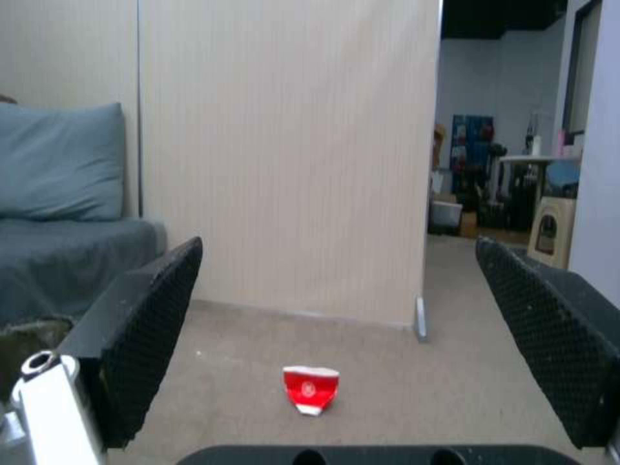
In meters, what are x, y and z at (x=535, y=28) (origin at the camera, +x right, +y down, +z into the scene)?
(3.351, -2.316, 4.695)

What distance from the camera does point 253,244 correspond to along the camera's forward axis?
1436mm

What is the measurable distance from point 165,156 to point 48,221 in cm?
47.7

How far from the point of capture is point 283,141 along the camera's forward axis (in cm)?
134.6

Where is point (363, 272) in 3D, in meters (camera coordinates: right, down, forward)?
(0.222, 0.125, 1.367)

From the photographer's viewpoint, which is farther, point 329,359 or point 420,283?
point 420,283

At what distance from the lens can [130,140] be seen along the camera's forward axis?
1.453 meters

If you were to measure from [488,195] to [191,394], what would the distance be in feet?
19.453

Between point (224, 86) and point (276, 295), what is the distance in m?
0.728

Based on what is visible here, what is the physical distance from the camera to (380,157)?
1.285 m

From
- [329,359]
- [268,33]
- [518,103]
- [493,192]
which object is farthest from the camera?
[493,192]

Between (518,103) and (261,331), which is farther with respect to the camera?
(518,103)

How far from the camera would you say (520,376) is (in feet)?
3.313

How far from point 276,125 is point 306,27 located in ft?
1.036

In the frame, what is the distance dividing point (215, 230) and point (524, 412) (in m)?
1.243

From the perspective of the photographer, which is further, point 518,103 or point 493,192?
point 493,192

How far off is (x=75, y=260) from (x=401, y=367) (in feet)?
3.454

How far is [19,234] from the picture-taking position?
0.961m

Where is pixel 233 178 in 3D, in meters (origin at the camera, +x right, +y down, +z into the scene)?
(-0.350, -0.185, 1.407)

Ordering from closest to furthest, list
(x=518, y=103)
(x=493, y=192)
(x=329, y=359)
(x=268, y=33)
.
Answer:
(x=329, y=359)
(x=268, y=33)
(x=518, y=103)
(x=493, y=192)

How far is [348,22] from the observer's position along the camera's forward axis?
1233 mm

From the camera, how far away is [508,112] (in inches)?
181.24

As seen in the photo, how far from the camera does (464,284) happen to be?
200.2cm
